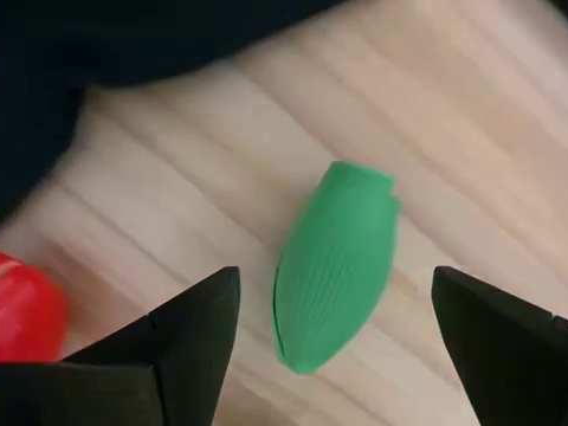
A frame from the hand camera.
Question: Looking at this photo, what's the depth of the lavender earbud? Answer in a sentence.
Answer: I can't answer that: there isn't a lavender earbud in the photo.

Question: From where the camera stands, is the long green toy or point (360, 49) closer? Answer in a sentence.
Answer: Of the long green toy and point (360, 49), the lower depth value goes to the long green toy.

Question: Depth estimate for point (28, 163), please. Answer in a sentence.
Answer: The estimated depth of point (28, 163) from the camera is 17.2 centimetres.

Question: How far from the camera would you say point (71, 163) is? Answer in a sentence.
Answer: The distance between the lens and point (71, 163) is 18.1 centimetres.

